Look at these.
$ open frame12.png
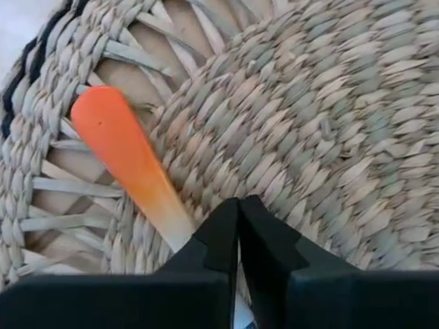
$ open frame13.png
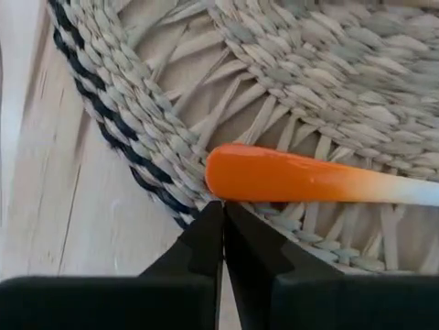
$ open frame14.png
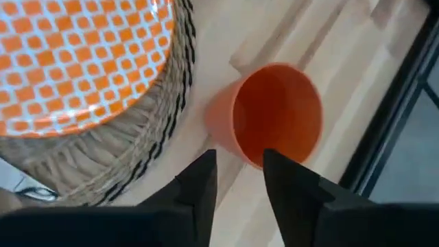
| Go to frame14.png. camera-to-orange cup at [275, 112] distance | 0.23 m |
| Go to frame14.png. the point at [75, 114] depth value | 0.19 m |
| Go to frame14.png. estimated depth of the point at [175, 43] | 0.23 m |
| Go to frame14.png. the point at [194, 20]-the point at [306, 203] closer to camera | The point at [306, 203] |
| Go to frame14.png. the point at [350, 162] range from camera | 0.33 m |
